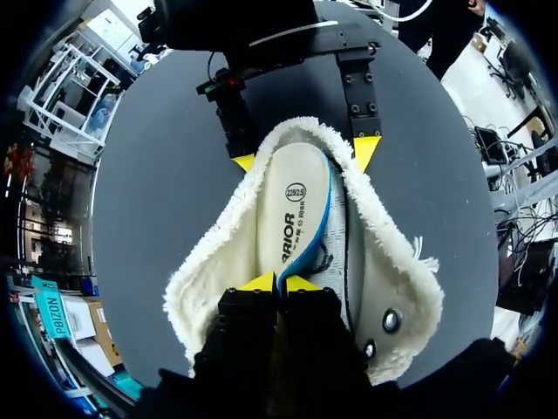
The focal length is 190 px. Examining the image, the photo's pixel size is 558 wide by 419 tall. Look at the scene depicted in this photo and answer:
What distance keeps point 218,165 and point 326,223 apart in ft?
0.42

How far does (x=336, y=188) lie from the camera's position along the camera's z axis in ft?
0.36

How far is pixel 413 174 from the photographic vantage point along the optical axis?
0.437ft

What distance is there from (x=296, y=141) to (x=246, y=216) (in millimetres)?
63

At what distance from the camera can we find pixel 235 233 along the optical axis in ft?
0.30

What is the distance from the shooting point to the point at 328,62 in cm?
17.5

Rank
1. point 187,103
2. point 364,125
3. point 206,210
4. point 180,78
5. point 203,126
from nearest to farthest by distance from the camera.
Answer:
point 364,125 < point 206,210 < point 203,126 < point 187,103 < point 180,78

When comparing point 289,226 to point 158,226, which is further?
point 158,226

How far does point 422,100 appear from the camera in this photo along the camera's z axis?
0.459 feet

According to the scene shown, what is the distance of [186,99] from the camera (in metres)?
0.22

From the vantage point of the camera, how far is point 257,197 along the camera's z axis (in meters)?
0.12

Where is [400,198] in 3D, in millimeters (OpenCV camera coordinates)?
(102, -6, 133)

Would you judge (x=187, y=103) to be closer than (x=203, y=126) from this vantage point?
No

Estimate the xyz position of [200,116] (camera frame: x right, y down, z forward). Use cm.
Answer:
(-10.2, -11.4, 20.2)

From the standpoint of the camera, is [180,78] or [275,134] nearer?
[275,134]

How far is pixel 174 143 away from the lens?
205 mm

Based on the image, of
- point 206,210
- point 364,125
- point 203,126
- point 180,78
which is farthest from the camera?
point 180,78

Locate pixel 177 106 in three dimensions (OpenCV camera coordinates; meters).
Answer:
(-0.159, -0.151, 0.222)

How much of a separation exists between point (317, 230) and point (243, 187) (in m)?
0.05

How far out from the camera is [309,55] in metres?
0.09

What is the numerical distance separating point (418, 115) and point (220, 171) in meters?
0.22

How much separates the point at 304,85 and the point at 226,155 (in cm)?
11.7

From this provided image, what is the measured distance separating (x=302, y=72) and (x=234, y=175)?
149mm
